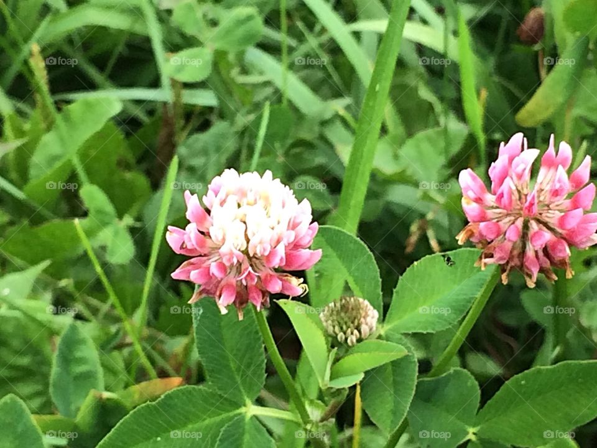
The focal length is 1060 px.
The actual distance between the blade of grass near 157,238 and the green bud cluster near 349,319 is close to 43 mm.
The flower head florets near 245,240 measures 20 mm across.
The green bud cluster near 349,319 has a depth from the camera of 162 mm.
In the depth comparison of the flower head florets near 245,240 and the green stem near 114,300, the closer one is the flower head florets.
